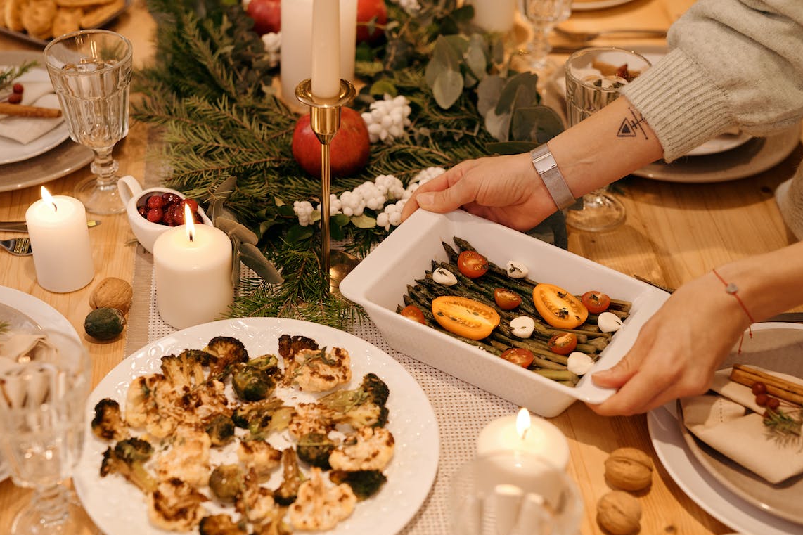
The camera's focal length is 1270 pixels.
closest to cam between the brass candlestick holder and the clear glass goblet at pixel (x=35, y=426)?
clear glass goblet
